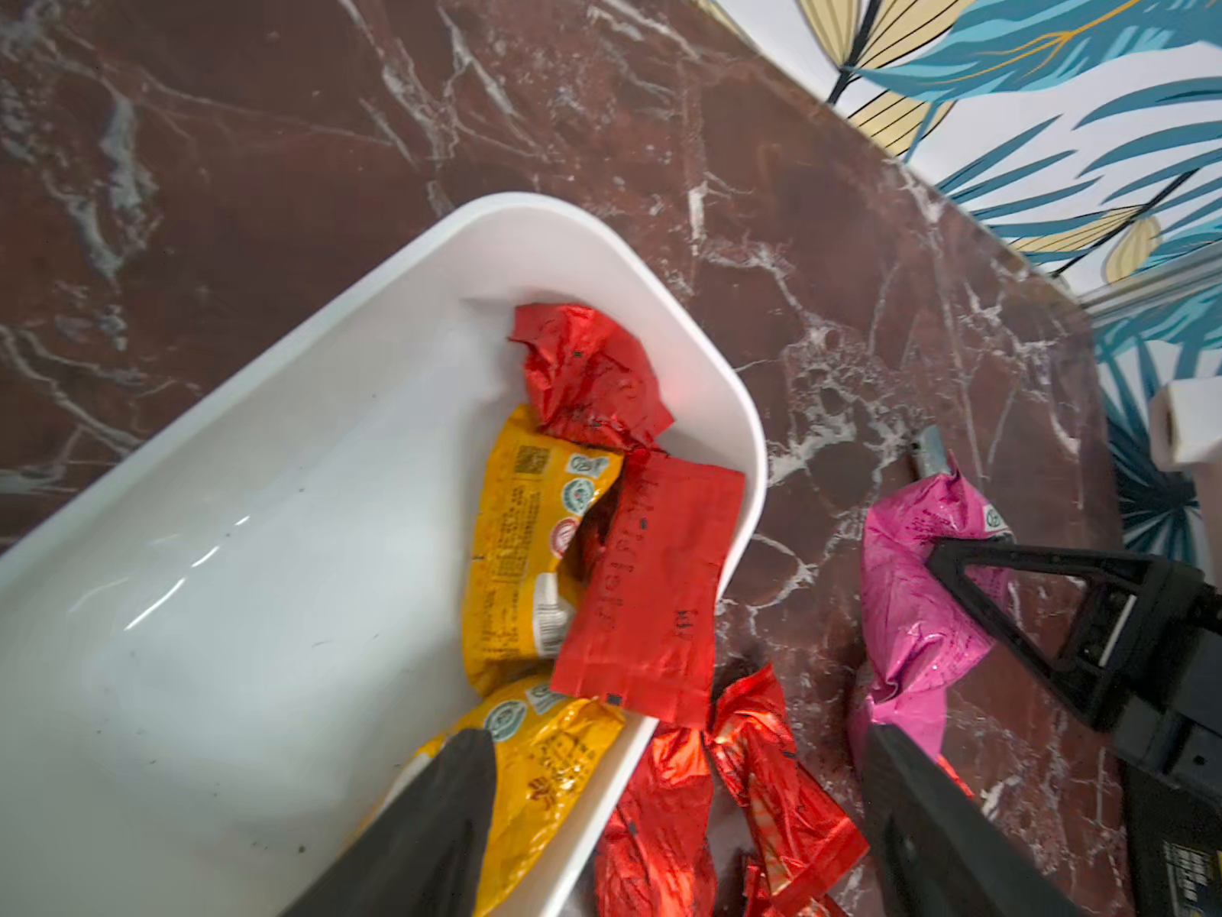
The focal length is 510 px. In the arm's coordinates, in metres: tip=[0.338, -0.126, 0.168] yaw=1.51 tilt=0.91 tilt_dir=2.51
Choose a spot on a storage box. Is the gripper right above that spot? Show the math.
Storage box: at (222, 595)
Spot straight below the gripper: (487, 671)
Offset right in the image ≈ -0.085 m
Offset up in the image ≈ 0.027 m
Image right, in the arm's axes = (cos(yaw), sin(yaw)) = (cos(1.51), sin(1.51)) = (0.061, 0.998)
Image up, in the arm's axes = (-sin(yaw), cos(yaw)) = (-0.998, 0.061)
Move = offset right × image right + offset up × image up = -0.085 × (0.061, 0.998) + 0.027 × (-0.998, 0.061) = (-0.032, -0.083) m
Goal = tip + move = (0.338, -0.126) + (-0.032, -0.083) = (0.306, -0.209) m
Length of the move = √((-0.032)² + (-0.083)²) = 0.089 m
Lined up (within 0.02 m)? 0.089 ≥ 0.02, so no
